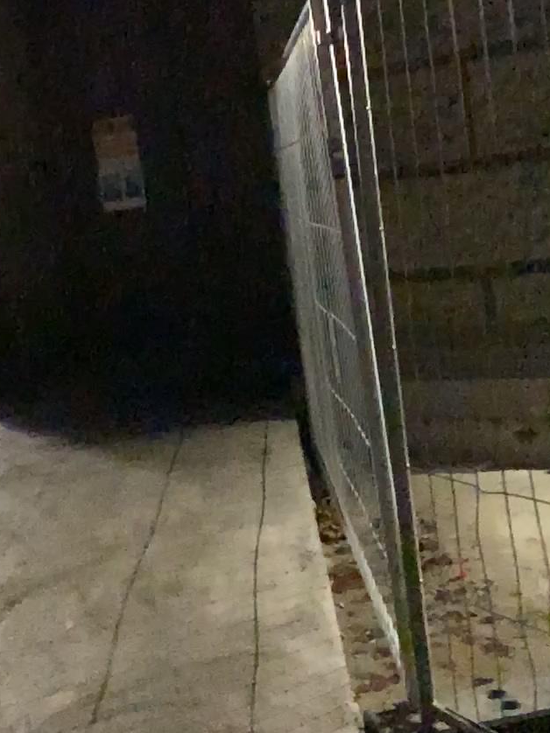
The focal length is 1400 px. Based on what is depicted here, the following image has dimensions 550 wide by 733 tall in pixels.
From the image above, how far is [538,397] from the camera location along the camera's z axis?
294cm

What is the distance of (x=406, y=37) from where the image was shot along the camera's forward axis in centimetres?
319

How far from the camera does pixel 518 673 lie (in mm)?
3732

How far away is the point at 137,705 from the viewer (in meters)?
3.82

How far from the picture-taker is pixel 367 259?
11.5ft

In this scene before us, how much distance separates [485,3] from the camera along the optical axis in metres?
2.89

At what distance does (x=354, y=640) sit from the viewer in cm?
408

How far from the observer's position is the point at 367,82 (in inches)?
131

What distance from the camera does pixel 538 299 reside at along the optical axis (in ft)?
9.46
